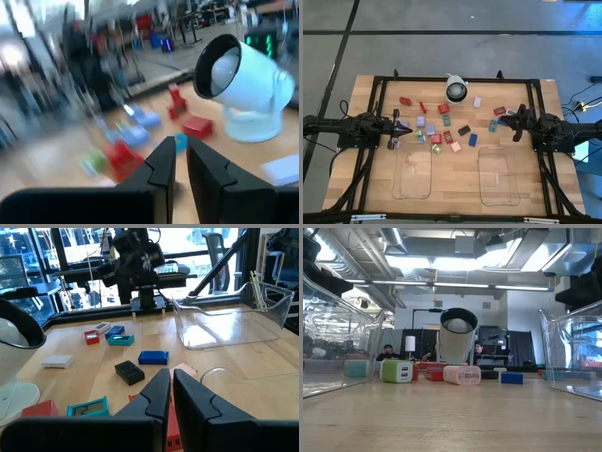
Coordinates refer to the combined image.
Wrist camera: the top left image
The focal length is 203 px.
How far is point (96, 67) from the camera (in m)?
0.612
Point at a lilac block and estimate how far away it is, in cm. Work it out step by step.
Pixel: (291, 167)
Opposite edges: (288, 156), (296, 182)
Span in pixels = √((296 - 288)² + (182 - 156)²) = 27 px
Real span ≈ 3.8 cm
Depth = focal length · real span / span in pixels = 203 · 3.8 / 27 = 28.6 cm
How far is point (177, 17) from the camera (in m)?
4.419
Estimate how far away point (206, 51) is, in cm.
37.8
